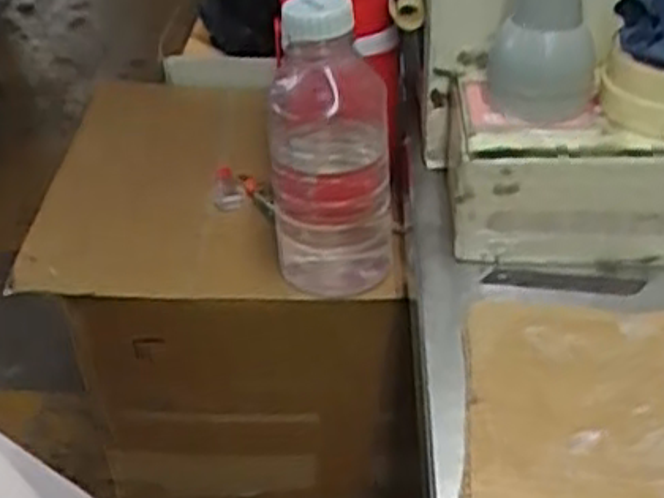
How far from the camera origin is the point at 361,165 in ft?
2.314

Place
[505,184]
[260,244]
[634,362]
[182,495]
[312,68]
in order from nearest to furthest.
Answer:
[634,362]
[505,184]
[312,68]
[260,244]
[182,495]

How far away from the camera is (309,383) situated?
824 mm

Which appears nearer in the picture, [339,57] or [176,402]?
[339,57]

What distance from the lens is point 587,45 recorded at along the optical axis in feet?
2.071

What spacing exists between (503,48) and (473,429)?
265mm

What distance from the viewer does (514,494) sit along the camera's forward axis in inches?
18.85

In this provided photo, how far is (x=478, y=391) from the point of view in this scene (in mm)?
535

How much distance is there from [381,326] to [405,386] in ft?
0.234

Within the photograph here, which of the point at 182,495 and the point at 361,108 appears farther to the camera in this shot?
the point at 182,495

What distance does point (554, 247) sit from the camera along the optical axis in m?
0.641

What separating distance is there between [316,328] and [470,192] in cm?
21.5

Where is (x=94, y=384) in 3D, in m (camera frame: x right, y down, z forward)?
(-0.213, 0.122, 0.844)

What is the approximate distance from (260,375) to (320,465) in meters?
0.134

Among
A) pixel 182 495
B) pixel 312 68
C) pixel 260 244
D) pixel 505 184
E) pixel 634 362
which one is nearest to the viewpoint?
pixel 634 362

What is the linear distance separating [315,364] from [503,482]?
1.120 ft

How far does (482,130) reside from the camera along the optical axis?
24.44 inches

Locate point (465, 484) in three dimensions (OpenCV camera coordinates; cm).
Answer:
(6.9, 12.1, 48.4)

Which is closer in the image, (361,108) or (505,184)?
(505,184)

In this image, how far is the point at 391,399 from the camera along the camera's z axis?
816 millimetres

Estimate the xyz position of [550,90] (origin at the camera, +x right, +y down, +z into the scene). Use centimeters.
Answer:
(14.5, -10.5, 63.9)

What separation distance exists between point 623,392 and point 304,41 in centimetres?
31.7

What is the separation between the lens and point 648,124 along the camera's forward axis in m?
0.613
